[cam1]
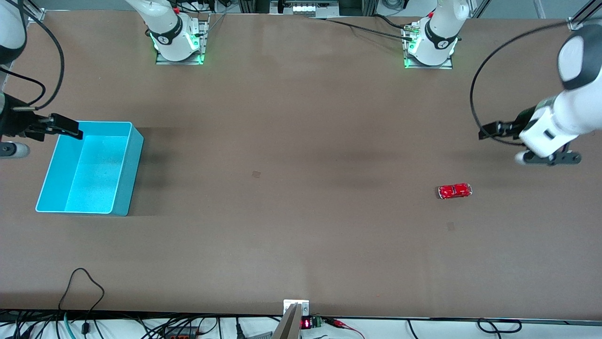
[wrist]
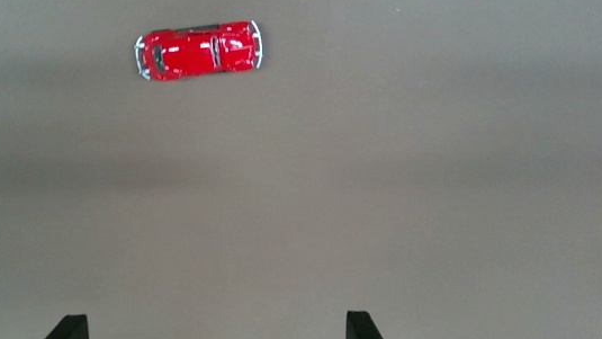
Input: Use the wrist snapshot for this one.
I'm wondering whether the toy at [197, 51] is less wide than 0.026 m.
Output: Nope
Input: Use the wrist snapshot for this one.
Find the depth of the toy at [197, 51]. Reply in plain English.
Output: It's roughly 0.395 m from the lens.
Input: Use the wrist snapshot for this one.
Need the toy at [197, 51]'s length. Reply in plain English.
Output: 0.121 m end to end.
